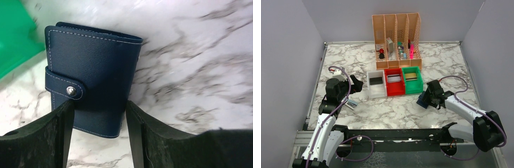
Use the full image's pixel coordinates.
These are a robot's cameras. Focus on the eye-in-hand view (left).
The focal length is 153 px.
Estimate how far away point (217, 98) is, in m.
0.132
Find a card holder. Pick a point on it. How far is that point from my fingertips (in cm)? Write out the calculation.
Where the fingertips would meet: pixel (99, 104), depth ≈ 14.9 cm
Card holder: pixel (96, 67), depth ≈ 12.2 cm
Ahead = object depth − fingertip depth = 12.2 − 14.9 = -2.7 cm
Right of the fingertips ≈ -0.2 cm
Down from the fingertips ≈ -3.3 cm
Total distance = √(ahead² + right² + down²) = √((-2.7)² + (-0.2)² + (-3.3)²) = 4.3 cm
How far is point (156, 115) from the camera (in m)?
0.153
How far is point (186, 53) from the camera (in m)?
0.123
